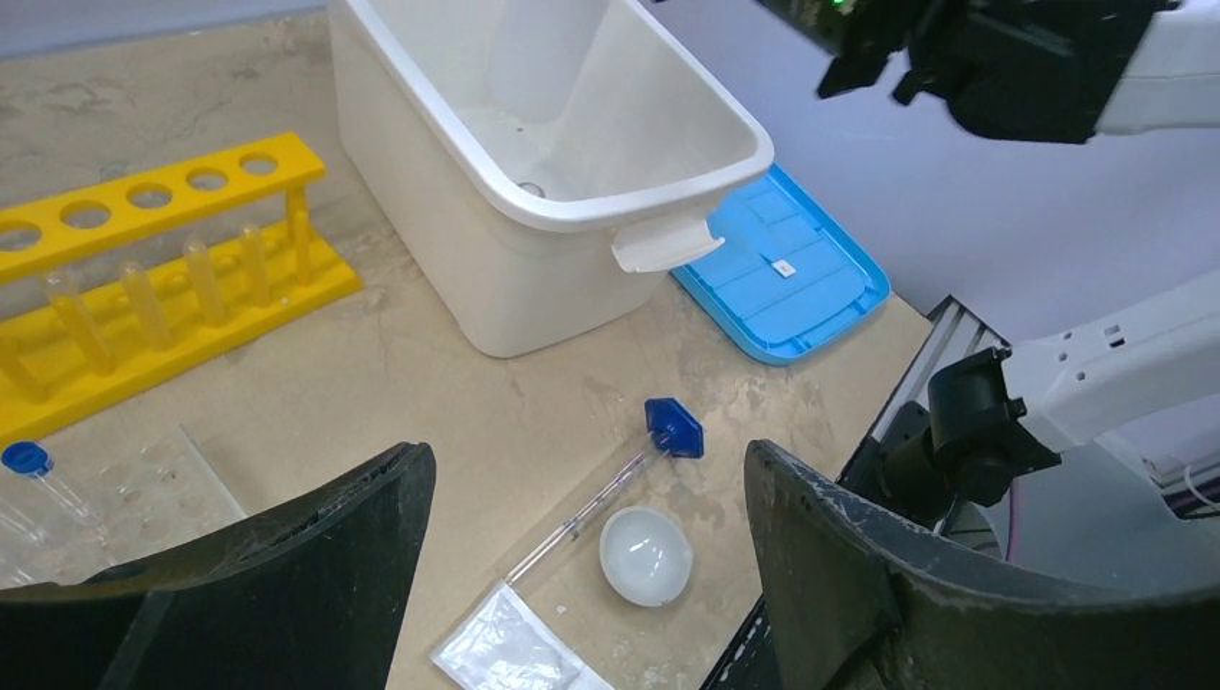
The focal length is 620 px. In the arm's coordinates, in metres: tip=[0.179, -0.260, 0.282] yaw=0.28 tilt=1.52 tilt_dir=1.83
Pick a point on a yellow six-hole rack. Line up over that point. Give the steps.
Yellow six-hole rack: pixel (112, 338)
Going straight down, the gripper lands at: (453, 675)
Gap right in the picture ≈ -0.239 m
Gap up in the picture ≈ 0.169 m
Picture right, in the arm's axes = (cos(yaw), sin(yaw)) = (cos(0.28), sin(0.28)) = (0.961, 0.276)
Picture up, in the arm's axes = (-sin(yaw), cos(yaw)) = (-0.276, 0.961)
Move = gap right × picture right + gap up × picture up = -0.239 × (0.961, 0.276) + 0.169 × (-0.276, 0.961) = (-0.276, 0.096) m
New position = tip + move = (0.179, -0.260) + (-0.276, 0.096) = (-0.097, -0.164) m
Length of the move = √((-0.276)² + 0.096²) = 0.292 m
Already lined up (within 0.02 m)? 0.292 ≥ 0.02, so no
